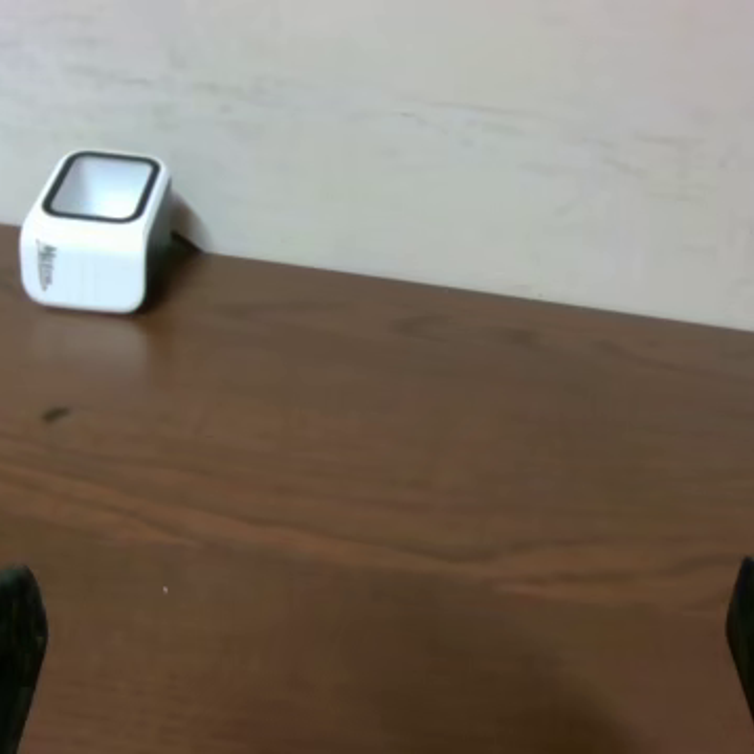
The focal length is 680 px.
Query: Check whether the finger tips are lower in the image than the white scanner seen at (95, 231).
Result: yes
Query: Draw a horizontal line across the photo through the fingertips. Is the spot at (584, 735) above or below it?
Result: below
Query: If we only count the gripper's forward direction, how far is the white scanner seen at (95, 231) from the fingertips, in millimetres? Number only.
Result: 394
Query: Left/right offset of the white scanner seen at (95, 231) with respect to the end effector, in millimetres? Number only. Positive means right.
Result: -196
